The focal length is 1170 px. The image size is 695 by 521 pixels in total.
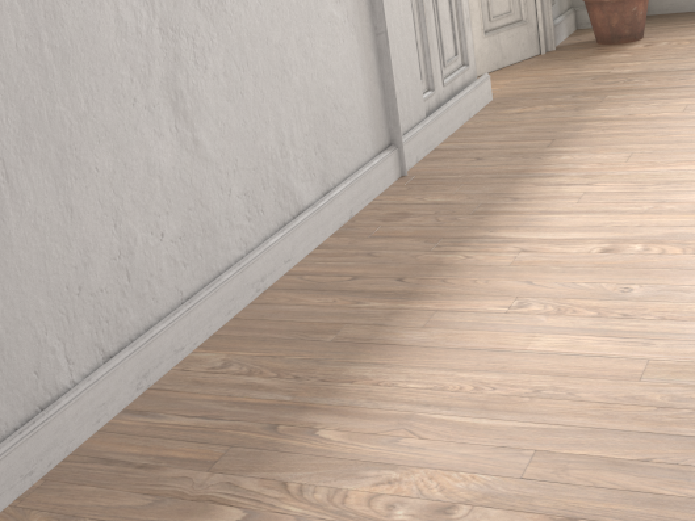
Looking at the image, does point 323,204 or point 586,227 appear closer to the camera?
point 586,227

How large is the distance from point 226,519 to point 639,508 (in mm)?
849

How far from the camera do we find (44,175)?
2831 millimetres

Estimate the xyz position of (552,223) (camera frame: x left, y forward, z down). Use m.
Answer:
(-0.69, 4.00, -0.13)

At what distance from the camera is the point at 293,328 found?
3461mm

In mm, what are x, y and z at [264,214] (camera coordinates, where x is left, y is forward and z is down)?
(274, 3842, -152)

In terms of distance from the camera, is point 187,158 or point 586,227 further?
point 586,227

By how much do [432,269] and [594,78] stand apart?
2599 mm

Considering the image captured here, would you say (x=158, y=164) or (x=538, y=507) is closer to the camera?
(x=538, y=507)

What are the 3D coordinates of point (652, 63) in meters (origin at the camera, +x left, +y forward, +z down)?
(-1.56, 6.08, -1.01)

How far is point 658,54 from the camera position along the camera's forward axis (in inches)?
246

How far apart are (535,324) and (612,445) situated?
690mm

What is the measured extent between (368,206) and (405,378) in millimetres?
1531

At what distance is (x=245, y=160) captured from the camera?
3.72m

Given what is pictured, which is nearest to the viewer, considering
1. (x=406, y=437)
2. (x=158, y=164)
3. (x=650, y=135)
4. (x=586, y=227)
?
(x=406, y=437)

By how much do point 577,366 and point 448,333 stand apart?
0.42m

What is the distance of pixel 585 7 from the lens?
23.8 feet

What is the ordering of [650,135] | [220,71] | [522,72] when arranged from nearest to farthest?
[220,71], [650,135], [522,72]

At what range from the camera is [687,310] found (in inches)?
126

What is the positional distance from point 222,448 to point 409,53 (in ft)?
8.44

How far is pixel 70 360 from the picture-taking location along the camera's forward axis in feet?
9.65

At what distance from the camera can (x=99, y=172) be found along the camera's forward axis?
303 cm

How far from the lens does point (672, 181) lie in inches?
167
